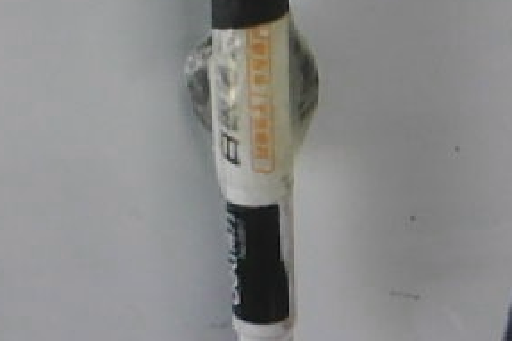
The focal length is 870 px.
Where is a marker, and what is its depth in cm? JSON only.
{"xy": [254, 81], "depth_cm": 17.4}
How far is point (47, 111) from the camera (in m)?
0.209
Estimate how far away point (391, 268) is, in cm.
22.2
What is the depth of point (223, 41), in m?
0.172
